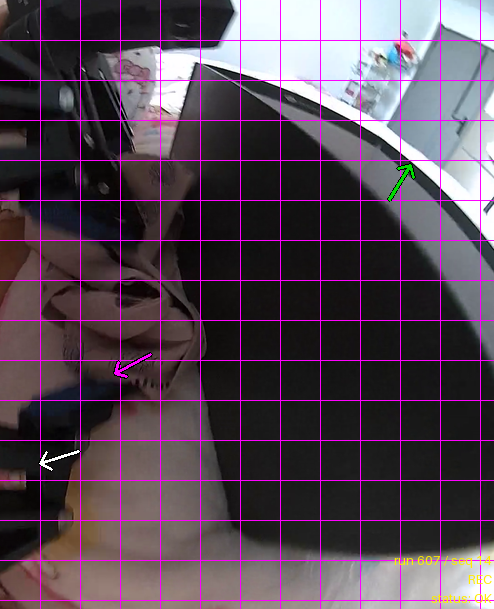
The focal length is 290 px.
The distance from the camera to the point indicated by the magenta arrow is 11.7 cm.
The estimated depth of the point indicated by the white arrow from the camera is 5.6 cm.
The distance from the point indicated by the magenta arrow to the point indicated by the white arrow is 6.2 cm.
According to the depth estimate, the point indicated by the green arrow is 25.8 cm from the camera.
